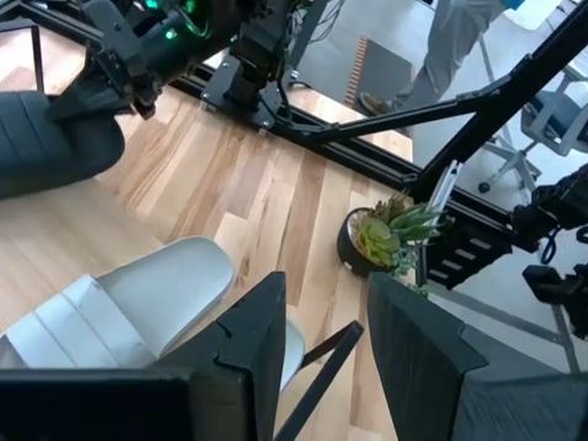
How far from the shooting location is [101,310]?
0.314 meters

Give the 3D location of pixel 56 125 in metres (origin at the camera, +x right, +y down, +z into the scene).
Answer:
(-0.229, -0.092, 0.383)

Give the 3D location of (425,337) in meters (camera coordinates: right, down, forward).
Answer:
(0.023, 0.021, 0.069)

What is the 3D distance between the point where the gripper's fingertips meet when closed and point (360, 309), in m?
0.462

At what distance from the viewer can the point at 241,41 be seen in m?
0.575

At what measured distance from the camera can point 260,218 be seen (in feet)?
1.886

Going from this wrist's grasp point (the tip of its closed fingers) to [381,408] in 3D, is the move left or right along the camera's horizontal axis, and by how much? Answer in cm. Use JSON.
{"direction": "right", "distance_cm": 9.6}

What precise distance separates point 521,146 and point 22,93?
3.033 metres

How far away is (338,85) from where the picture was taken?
2378 millimetres

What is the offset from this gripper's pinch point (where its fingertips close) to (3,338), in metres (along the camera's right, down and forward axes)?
(-0.241, 0.074, 0.202)

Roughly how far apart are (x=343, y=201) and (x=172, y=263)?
1.124ft

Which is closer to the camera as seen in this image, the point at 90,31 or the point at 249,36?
the point at 249,36

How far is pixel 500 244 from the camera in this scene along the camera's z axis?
0.782 m

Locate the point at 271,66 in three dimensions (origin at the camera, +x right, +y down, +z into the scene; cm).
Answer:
(-3.4, -23.3, 60.2)

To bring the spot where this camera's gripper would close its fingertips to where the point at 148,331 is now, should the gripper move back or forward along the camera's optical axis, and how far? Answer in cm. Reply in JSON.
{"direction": "forward", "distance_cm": 24.5}

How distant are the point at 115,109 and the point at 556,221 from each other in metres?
0.754

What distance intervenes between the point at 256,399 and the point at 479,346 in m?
0.038

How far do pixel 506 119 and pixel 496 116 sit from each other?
0.015m

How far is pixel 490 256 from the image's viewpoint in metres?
0.805

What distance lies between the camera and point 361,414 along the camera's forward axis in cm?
46.5

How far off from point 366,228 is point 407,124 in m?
0.211

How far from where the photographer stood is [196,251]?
0.424 meters

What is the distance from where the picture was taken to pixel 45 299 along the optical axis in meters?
0.360

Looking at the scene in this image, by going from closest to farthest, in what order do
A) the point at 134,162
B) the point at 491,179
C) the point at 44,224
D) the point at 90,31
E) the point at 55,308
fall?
the point at 55,308 < the point at 44,224 < the point at 134,162 < the point at 90,31 < the point at 491,179

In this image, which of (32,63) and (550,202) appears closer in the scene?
(32,63)

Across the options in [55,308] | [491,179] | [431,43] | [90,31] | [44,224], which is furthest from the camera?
[491,179]
